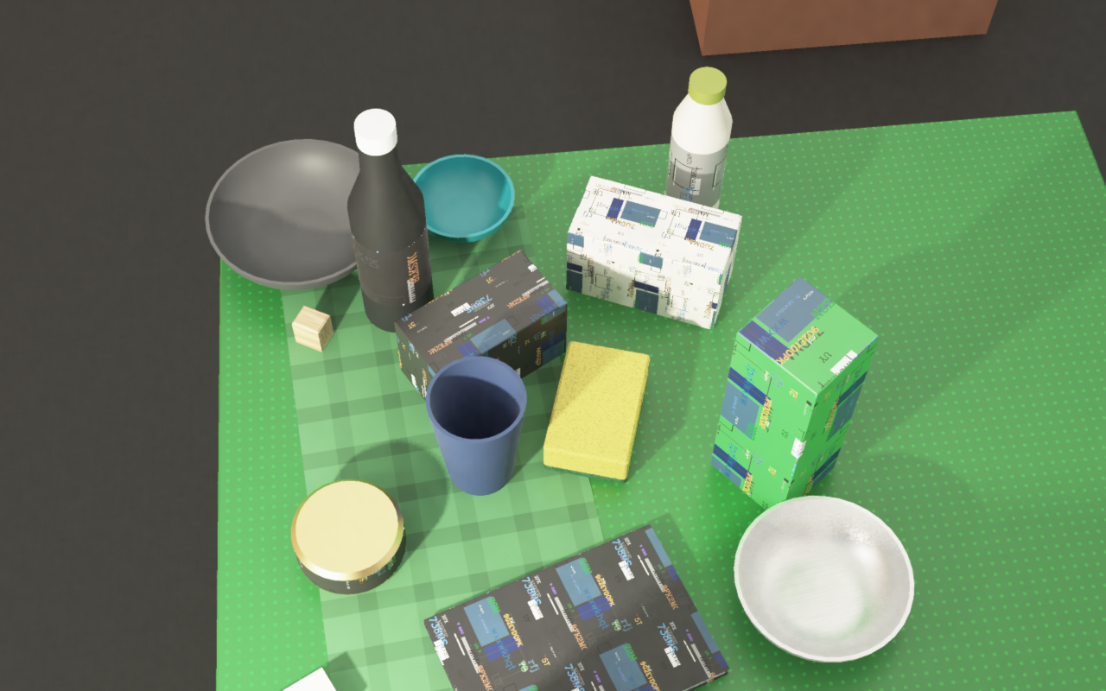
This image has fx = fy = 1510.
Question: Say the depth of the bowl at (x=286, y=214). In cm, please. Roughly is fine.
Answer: I'd say 134 centimeters.

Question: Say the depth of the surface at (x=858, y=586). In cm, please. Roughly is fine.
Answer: I'd say 115 centimeters.

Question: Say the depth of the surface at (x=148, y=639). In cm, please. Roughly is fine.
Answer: I'd say 186 centimeters.

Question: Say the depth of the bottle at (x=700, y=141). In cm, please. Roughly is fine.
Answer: I'd say 126 centimeters.

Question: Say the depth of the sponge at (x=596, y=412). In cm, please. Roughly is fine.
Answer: I'd say 120 centimeters.

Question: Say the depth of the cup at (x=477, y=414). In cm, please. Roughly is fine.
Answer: I'd say 120 centimeters.

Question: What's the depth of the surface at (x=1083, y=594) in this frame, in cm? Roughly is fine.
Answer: I'd say 116 centimeters.

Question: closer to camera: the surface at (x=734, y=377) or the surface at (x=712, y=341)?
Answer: The surface at (x=734, y=377), it seems.

